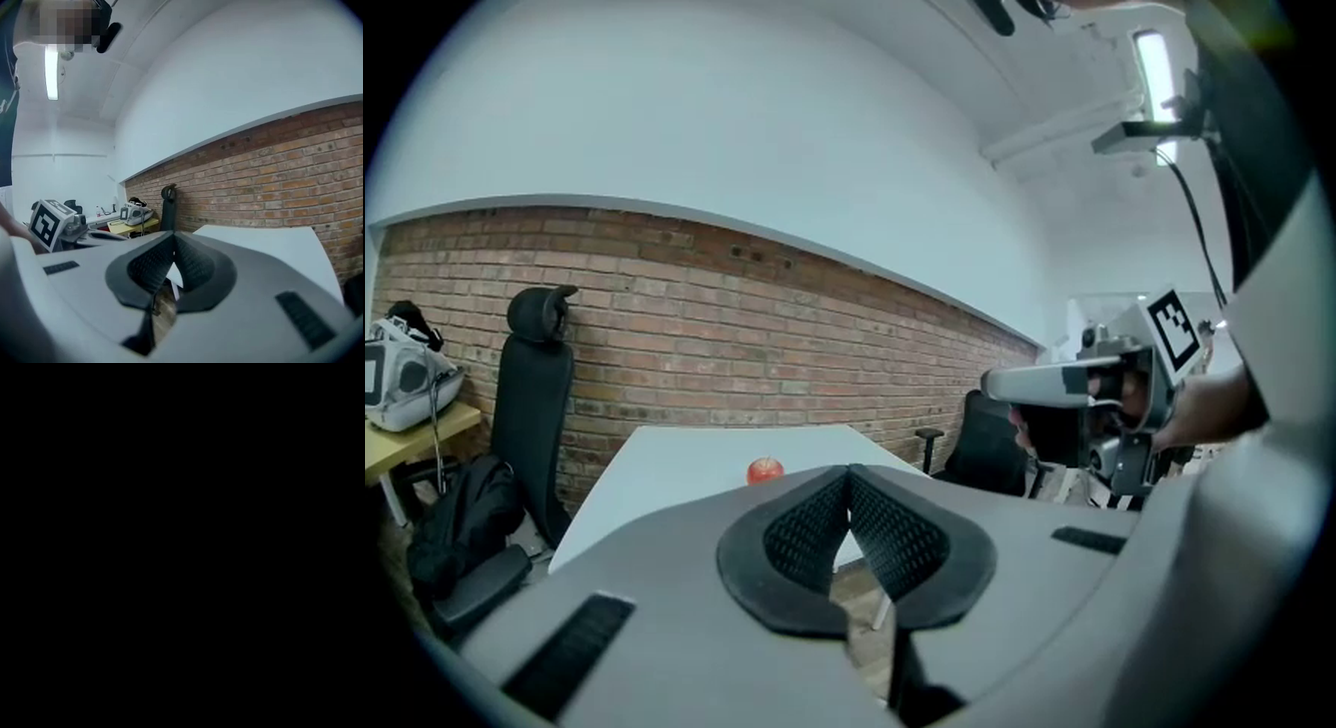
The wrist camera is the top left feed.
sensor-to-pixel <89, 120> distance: 182 cm
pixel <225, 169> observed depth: 77 cm
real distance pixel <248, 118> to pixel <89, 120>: 303 cm
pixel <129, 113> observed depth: 160 cm
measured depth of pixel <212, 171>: 84 cm
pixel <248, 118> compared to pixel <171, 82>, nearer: pixel <248, 118>
